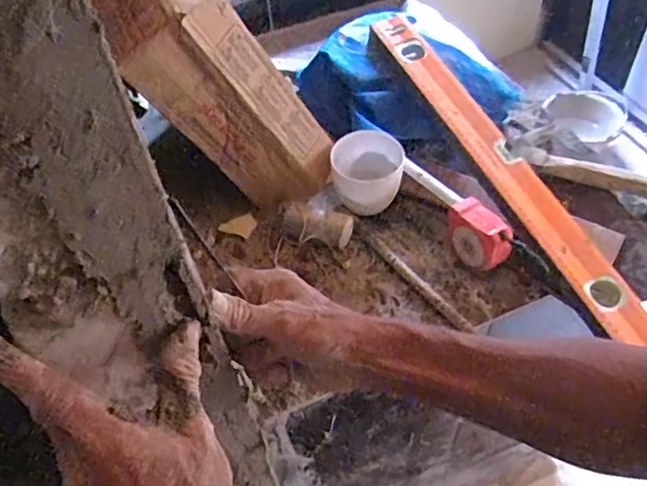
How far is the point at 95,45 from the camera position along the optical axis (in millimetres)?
206

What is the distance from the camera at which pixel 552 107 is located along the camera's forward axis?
190.5cm

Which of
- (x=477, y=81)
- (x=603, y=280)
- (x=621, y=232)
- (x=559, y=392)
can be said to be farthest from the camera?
(x=477, y=81)

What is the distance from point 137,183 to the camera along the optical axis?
0.254 metres

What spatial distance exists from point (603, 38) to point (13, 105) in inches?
95.02

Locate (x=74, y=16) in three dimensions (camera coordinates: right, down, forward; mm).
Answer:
(-82, -75, 195)

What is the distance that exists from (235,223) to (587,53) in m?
1.961

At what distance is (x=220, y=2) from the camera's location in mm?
615

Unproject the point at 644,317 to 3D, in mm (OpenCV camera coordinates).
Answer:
(355, 83, 653)

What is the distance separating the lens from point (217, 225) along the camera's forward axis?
2.636ft

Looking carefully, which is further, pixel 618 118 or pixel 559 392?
pixel 618 118

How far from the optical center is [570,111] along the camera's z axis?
1.923 m

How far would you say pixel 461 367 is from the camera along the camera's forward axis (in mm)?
403

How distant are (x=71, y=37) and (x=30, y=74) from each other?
0.019 meters

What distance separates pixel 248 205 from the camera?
0.801 metres

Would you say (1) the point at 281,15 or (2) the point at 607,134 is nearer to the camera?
(1) the point at 281,15

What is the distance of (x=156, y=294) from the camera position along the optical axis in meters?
0.312

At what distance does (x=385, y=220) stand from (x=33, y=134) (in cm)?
63.0

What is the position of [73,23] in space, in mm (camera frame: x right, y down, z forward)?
(-83, -73, 197)

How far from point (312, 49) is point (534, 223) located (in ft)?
1.829

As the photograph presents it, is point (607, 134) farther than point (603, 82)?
No

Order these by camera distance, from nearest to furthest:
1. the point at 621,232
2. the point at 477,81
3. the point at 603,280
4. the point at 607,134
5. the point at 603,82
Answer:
the point at 603,280 → the point at 621,232 → the point at 477,81 → the point at 607,134 → the point at 603,82

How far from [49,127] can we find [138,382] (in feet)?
0.625
